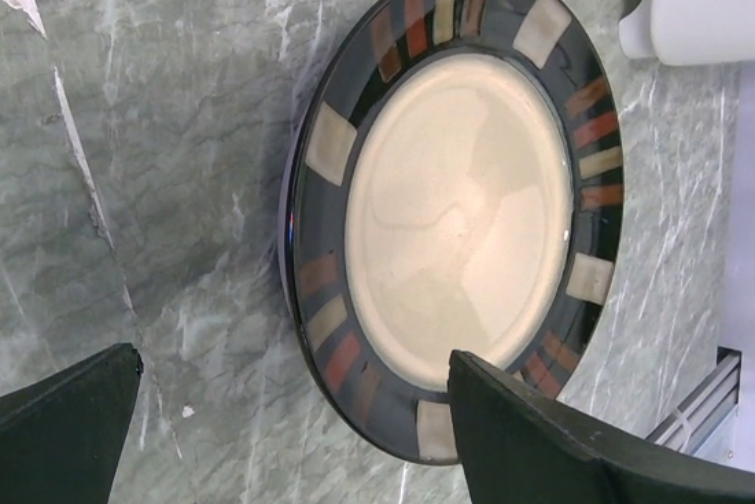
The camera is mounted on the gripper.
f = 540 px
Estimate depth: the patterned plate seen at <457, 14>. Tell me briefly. 22.1 centimeters from the camera.
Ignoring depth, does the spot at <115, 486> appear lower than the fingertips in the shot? Yes.
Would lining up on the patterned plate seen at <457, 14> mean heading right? Yes
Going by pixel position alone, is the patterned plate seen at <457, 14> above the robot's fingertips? Yes.
